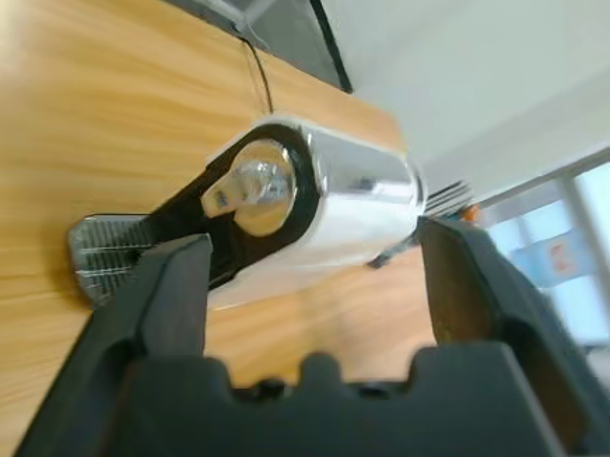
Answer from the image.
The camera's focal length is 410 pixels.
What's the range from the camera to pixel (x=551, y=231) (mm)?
2386 millimeters
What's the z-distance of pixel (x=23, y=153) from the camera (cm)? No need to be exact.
35 centimeters
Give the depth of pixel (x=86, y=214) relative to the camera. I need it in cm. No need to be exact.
37 centimeters
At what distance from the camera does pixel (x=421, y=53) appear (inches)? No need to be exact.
104 inches
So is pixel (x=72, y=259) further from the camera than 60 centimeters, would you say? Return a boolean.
False
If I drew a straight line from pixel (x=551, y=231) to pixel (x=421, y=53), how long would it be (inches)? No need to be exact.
51 inches
